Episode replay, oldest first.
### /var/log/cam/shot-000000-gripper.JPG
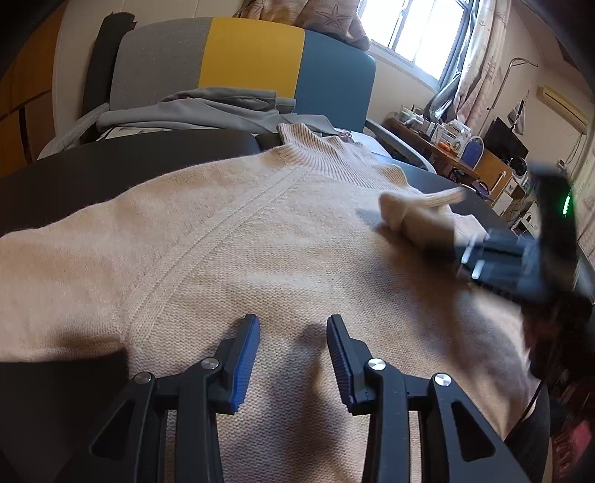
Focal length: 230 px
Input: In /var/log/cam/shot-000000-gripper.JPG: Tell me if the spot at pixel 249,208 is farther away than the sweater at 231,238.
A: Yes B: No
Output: A
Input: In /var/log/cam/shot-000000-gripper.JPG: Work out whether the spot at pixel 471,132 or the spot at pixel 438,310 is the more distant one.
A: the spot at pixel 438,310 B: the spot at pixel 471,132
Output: B
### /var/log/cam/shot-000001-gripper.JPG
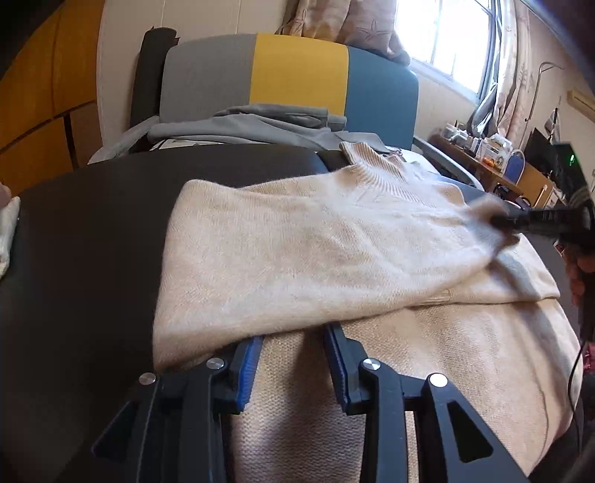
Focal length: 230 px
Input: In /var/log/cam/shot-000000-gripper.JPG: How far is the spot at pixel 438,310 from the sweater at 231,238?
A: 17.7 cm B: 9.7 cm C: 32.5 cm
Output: A
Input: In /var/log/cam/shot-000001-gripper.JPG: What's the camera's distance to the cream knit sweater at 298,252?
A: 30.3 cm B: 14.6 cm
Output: B
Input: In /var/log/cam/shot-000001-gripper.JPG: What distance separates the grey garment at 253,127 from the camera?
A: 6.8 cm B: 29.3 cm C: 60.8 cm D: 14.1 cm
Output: C
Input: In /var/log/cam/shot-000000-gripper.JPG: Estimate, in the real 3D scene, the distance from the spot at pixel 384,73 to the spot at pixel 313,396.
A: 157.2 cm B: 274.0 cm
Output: A
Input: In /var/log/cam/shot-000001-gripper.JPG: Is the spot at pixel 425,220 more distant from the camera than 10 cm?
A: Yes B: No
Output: A
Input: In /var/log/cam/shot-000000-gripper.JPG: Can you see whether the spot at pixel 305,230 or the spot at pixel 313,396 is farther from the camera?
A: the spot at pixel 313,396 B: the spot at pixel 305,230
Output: B
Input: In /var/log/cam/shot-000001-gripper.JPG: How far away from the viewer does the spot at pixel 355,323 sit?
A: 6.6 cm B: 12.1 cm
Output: B
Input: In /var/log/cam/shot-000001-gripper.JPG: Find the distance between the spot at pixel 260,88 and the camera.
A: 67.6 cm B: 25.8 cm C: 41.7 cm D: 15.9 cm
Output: A
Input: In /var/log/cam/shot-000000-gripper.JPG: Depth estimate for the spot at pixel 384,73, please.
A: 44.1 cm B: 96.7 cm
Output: B
